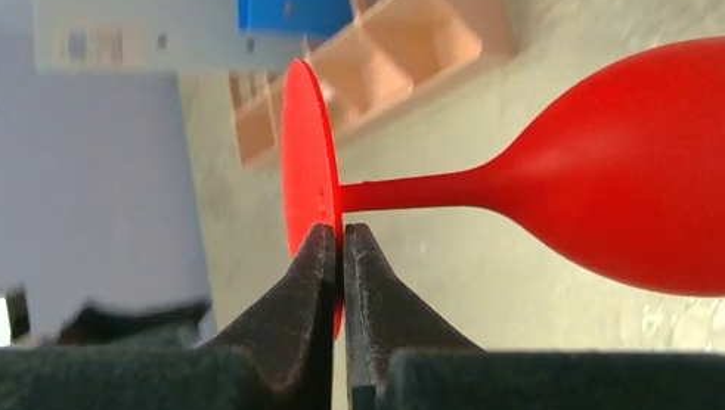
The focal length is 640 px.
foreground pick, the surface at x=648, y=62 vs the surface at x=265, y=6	the surface at x=648, y=62
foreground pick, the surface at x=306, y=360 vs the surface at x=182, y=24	the surface at x=306, y=360
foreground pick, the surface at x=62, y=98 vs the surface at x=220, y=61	the surface at x=220, y=61
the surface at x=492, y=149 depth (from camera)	0.54 metres
